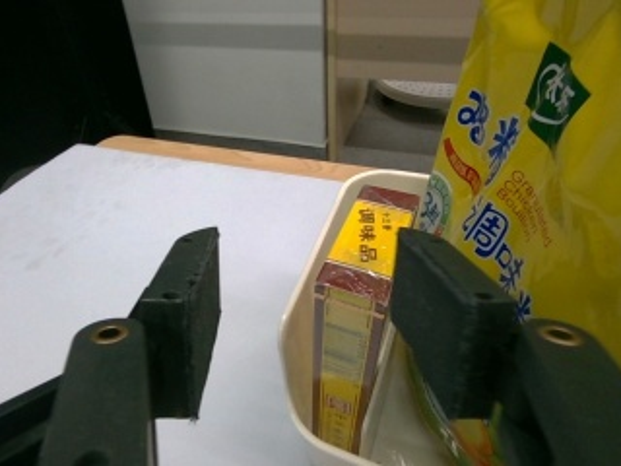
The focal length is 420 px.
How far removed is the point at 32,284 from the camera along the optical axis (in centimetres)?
30.8

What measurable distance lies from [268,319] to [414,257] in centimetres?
20.1

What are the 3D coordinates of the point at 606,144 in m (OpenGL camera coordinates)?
(0.064, 0.019, -0.098)

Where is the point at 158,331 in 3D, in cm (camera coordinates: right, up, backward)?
(-2.6, -1.6, -6.8)

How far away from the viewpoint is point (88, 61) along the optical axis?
119.6 cm

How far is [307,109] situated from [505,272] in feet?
4.580

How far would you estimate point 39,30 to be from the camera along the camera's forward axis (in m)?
1.152

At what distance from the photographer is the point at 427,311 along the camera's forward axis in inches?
3.38

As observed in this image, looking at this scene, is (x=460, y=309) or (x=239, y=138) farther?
(x=239, y=138)

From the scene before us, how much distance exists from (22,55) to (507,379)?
5.125 feet

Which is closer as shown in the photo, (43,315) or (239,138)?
(43,315)

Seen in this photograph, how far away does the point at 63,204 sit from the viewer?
38.7 centimetres

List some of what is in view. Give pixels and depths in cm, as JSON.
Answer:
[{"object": "yellow box", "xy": [352, 329], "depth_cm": 14.3}, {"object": "tray", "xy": [297, 329], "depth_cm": 17.7}]

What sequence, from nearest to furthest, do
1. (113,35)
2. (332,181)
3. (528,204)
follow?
(528,204), (332,181), (113,35)

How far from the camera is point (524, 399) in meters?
0.068

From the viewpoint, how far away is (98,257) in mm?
330

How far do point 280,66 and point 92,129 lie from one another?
2.120ft

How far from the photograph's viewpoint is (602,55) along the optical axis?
0.331ft
